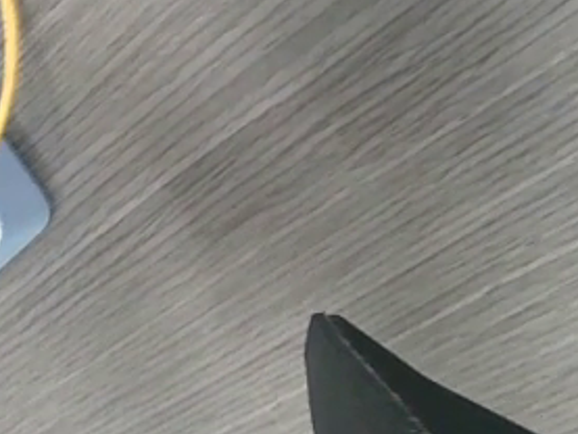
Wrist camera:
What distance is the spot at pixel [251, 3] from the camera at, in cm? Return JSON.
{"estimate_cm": 19.8}
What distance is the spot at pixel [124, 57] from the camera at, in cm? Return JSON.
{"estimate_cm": 21.2}
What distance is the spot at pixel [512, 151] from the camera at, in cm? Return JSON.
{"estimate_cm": 18.7}
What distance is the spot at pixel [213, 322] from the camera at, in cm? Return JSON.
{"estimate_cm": 21.8}
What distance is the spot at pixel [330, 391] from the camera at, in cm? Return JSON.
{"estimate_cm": 12.7}
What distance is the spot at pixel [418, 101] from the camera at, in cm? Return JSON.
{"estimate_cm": 19.1}
